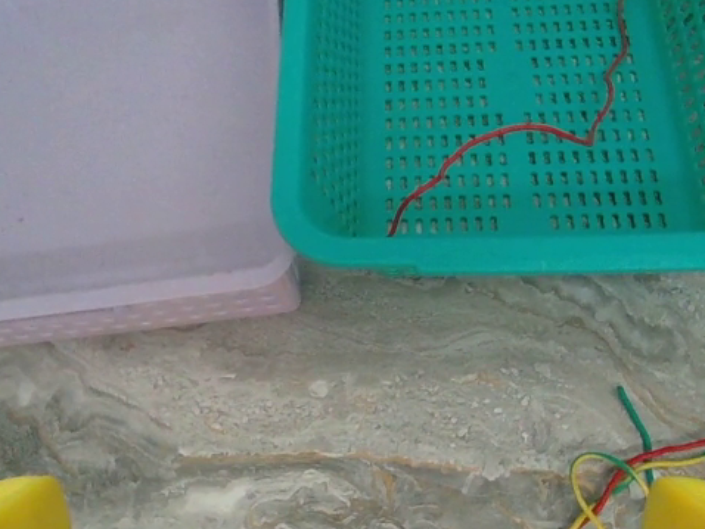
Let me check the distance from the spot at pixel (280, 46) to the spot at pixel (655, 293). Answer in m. Best guess: 0.248 metres.
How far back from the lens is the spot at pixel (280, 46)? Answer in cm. The spot at pixel (280, 46) sits about 29.2 centimetres away.
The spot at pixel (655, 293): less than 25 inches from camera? yes
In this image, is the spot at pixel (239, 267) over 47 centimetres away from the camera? no
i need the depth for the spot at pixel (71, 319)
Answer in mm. Looks like 308 millimetres.
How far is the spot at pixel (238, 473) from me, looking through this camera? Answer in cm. Estimated at 31.0 centimetres.
